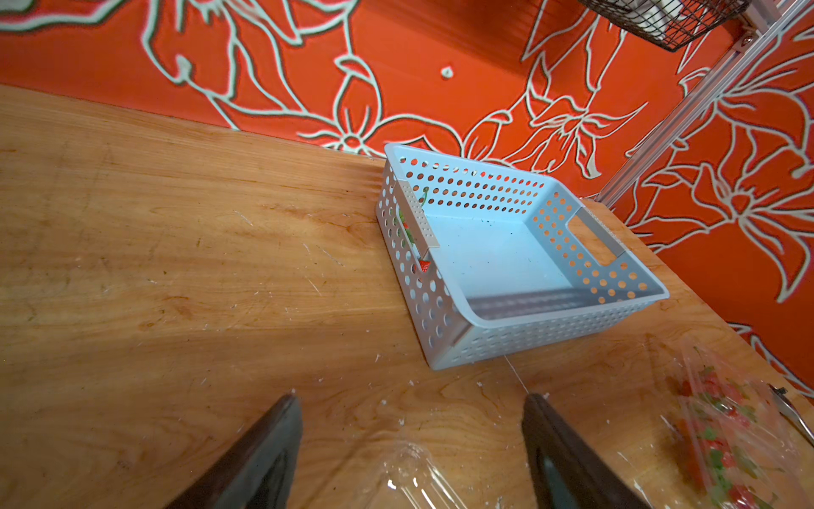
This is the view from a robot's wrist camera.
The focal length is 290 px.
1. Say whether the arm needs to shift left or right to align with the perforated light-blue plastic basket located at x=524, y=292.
right
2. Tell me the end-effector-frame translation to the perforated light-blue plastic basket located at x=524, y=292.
13.8 cm to the right, 11.8 cm down, 22.7 cm forward
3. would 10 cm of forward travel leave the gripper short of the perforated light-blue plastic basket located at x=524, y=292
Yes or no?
yes
